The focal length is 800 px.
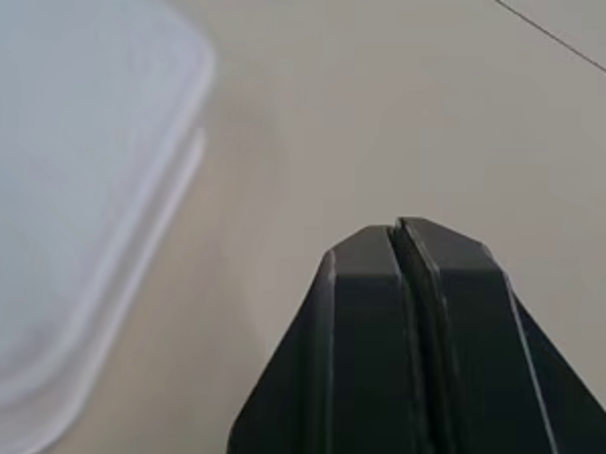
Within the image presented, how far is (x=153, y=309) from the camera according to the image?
12.9cm

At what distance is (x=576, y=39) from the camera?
0.727 ft

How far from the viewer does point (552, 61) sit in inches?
8.41

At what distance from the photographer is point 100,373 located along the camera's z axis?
0.392ft

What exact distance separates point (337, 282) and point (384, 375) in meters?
0.01

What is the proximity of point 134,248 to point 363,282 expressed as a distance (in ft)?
0.22

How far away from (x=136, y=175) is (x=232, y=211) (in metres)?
0.02

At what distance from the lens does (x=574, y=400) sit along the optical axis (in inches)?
2.46

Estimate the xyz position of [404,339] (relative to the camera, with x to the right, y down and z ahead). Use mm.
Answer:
(8, 9, 65)

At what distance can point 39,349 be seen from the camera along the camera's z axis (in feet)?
0.37

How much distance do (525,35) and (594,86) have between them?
2.4 centimetres

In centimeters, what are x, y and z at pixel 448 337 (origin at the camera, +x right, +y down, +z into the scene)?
(1.2, 0.9, 6.5)

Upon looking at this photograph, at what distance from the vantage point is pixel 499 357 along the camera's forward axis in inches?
2.51

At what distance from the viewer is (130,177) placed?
13.4 cm

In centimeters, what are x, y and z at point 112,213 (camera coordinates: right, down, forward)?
(-3.0, -0.2, 12.9)

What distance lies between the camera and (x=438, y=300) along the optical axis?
0.07 m
